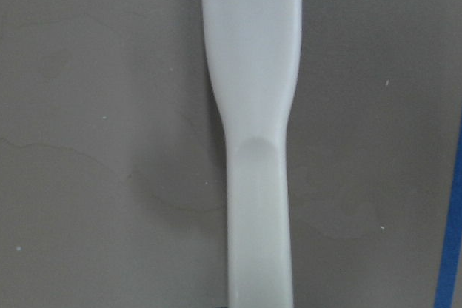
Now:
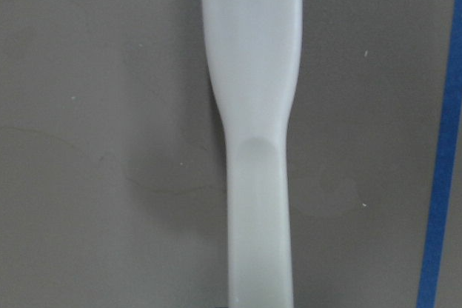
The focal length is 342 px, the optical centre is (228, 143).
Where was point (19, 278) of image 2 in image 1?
[42, 290]
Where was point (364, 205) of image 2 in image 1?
[382, 227]
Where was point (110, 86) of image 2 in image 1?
[140, 107]
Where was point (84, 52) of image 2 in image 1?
[115, 74]
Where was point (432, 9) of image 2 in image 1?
[451, 43]
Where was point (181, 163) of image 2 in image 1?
[206, 183]
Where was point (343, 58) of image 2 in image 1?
[365, 86]
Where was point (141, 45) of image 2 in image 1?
[171, 69]
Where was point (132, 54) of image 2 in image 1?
[163, 77]
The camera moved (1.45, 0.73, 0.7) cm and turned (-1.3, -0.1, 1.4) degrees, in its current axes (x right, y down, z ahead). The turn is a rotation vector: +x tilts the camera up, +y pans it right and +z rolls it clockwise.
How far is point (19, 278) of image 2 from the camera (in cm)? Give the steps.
Match in image 1: (42, 290)
Lens distortion: small
With the camera's turn undone = (42, 290) rotated by (1.3, 0.1, -1.4) degrees = (48, 285)
Disparity in x = 48 - 19 = 29 px
Pixels from centre = 48 - 228 = -180 px
Depth = (focal length × move right - pixels from centre × move ahead) / disparity = (342 × 1.45 - (-180) × 0.7) / 29 = (495.9 - (-126)) / 29 = 621.9 / 29 = 21.4 cm
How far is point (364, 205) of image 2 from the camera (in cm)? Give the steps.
Match in image 1: (382, 227)
Lens distortion: small
With the camera's turn undone = (382, 227) rotated by (1.3, 0.1, -1.4) degrees = (384, 215)
Disparity in x = 384 - 364 = 20 px
Pixels from centre = 384 - 228 = 156 px
Depth = (focal length × move right - pixels from centre × move ahead) / disparity = (342 × 1.45 - 156 × 0.7) / 20 = (495.9 - 109.2) / 20 = 386.7 / 20 = 19.3 cm
